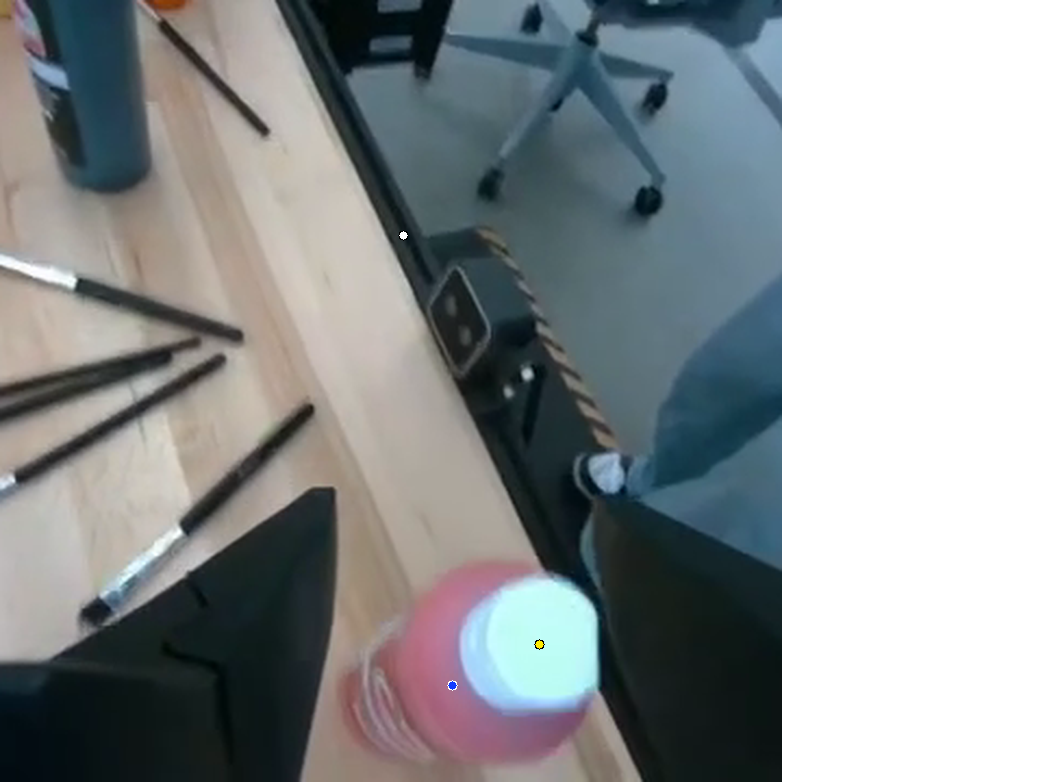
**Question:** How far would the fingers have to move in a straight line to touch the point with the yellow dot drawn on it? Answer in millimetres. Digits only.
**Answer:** 57

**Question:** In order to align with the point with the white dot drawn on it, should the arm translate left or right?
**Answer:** left

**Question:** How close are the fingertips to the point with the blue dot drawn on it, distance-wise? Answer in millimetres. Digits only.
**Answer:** 74

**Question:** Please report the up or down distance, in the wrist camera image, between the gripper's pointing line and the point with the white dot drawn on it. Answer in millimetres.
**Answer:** up: 5

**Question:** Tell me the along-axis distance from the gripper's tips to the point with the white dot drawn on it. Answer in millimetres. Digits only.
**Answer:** 314

